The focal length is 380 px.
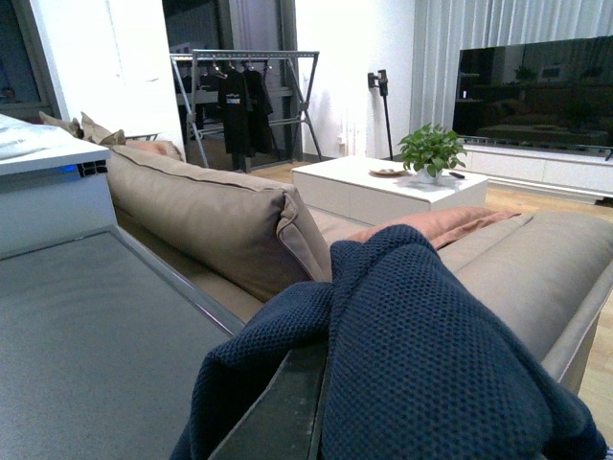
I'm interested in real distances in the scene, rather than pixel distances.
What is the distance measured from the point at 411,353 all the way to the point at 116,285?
0.446 metres

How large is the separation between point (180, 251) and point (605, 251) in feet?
3.209

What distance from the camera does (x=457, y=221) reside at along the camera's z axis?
1.081m

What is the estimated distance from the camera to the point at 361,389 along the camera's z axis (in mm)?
60

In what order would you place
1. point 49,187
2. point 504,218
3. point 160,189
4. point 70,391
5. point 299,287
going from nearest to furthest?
point 299,287 < point 70,391 < point 49,187 < point 160,189 < point 504,218

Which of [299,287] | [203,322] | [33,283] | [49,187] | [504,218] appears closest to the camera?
[299,287]

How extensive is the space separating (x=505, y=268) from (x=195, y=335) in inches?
22.90

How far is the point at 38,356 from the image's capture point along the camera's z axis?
1.063 feet

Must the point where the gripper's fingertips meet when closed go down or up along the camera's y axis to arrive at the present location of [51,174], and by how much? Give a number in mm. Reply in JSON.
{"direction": "up", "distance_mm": 110}

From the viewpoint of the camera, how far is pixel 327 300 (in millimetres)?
89

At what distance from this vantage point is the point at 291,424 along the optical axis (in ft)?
0.191

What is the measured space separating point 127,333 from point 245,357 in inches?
12.49

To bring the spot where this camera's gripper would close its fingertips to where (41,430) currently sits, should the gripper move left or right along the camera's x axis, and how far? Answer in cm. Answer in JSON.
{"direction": "left", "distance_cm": 18.4}

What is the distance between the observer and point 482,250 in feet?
2.783

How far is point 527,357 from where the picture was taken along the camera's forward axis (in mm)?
69

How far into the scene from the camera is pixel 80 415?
260 millimetres

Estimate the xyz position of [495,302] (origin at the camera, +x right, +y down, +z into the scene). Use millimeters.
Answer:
(298, 105, 598)

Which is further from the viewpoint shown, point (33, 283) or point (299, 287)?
point (33, 283)

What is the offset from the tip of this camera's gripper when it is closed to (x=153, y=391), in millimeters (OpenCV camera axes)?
(-122, 96, 178)

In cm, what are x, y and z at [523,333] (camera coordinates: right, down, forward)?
(32.3, 14.6, 56.3)

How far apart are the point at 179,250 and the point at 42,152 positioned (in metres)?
0.322

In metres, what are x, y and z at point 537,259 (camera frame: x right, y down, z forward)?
(0.449, 0.046, 0.735)

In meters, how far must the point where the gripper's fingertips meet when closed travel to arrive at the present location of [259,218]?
0.506

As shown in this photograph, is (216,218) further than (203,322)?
Yes

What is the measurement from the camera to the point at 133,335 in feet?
1.134

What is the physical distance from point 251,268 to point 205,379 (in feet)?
1.905

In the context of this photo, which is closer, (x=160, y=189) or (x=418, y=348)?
(x=418, y=348)
